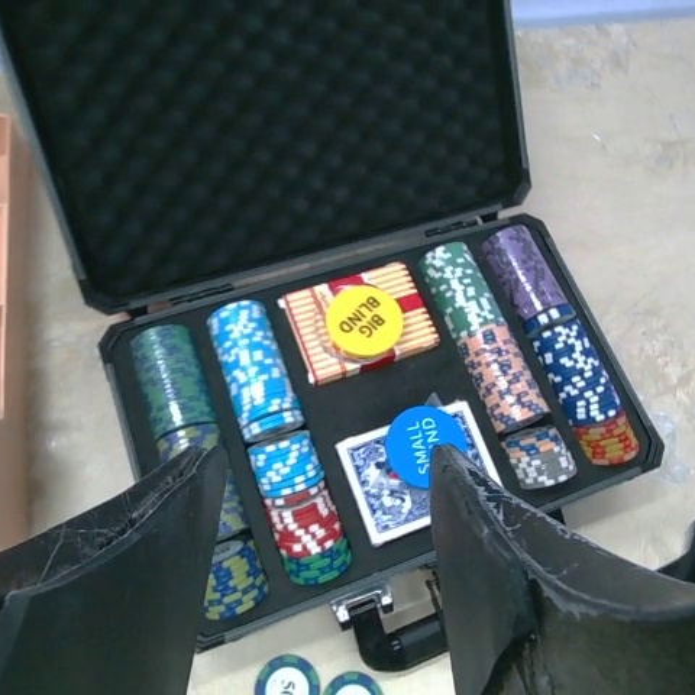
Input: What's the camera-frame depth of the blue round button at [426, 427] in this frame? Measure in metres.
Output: approx. 0.38 m
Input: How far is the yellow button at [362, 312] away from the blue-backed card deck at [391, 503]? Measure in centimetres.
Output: approx. 12 cm
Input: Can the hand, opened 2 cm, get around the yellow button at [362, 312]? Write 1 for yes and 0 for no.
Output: 0
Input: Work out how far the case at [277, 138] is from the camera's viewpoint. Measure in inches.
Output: approx. 17 in
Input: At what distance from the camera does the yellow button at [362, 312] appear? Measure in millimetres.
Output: approx. 401 mm
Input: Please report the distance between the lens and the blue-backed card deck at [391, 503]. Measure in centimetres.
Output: approx. 37 cm
